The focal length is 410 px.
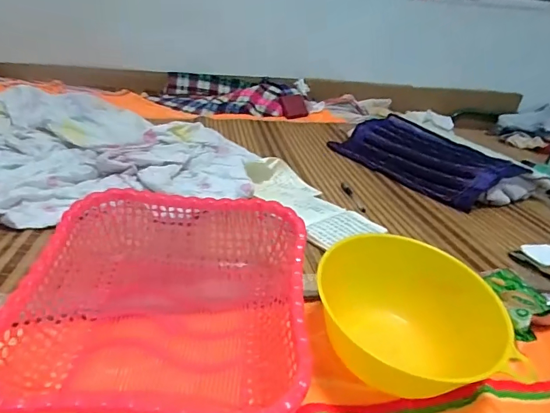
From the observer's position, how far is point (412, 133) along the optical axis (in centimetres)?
117.7

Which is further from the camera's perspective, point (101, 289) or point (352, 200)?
point (352, 200)

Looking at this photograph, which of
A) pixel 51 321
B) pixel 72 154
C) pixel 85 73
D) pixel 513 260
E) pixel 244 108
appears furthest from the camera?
pixel 85 73

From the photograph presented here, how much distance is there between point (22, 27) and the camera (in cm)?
147.4

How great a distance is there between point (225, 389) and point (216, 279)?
0.16m

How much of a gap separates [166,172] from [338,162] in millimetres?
453

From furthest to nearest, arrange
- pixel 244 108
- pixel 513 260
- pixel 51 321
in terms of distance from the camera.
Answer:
pixel 244 108, pixel 513 260, pixel 51 321

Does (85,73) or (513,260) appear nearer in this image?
(513,260)

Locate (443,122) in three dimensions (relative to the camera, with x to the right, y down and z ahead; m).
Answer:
(0.634, -0.318, 1.563)

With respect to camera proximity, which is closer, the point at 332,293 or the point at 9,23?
the point at 332,293

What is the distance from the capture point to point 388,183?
38.27 inches

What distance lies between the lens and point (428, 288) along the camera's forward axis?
0.48 meters

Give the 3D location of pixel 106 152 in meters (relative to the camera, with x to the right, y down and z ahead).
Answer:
(-0.361, -0.116, 0.882)

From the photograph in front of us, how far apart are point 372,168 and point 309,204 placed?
1.063 feet

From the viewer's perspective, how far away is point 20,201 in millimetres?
731

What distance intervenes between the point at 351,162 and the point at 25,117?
31.88 inches

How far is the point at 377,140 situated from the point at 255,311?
78.4 cm

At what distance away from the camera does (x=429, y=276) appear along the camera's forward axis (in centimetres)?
49.0

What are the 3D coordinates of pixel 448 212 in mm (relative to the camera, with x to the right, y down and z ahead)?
(346, 11, 827)

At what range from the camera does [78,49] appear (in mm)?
1615

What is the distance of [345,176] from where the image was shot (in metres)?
1.01

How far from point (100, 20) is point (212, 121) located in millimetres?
748
